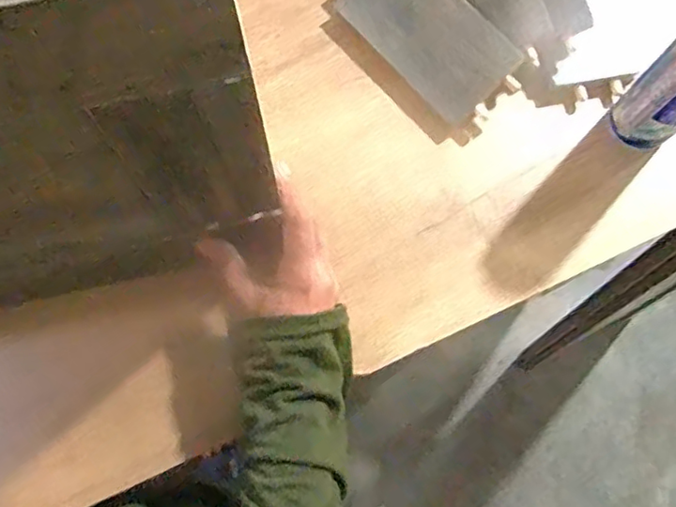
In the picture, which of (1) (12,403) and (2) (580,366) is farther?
(2) (580,366)

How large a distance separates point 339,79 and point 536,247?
0.728ft

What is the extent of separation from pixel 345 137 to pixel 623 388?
110.2 centimetres

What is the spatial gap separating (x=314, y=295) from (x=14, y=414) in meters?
0.25

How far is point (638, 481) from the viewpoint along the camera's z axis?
4.123ft

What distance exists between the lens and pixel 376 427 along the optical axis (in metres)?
1.33

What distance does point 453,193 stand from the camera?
0.48 metres

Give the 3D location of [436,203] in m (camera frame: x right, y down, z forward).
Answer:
(0.081, -0.042, 0.480)

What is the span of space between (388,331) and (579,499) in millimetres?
1082

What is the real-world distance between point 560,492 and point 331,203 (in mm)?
1116

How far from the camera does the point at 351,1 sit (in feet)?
1.68

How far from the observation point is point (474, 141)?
1.610 feet

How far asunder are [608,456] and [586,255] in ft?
3.31

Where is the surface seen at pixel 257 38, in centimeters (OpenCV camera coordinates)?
(-7.3, -19.4, 51.5)

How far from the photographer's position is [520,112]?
49.7cm

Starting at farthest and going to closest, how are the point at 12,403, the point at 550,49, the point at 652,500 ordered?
the point at 652,500
the point at 550,49
the point at 12,403

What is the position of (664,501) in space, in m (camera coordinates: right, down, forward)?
(0.683, 0.520, 1.236)

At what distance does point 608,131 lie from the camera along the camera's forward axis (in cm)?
49.3

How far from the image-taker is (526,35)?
471 millimetres

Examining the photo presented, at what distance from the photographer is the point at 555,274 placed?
464mm

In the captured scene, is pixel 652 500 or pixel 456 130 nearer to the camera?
pixel 456 130

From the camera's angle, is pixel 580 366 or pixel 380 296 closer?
pixel 380 296

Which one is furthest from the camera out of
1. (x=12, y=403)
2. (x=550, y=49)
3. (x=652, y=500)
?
(x=652, y=500)
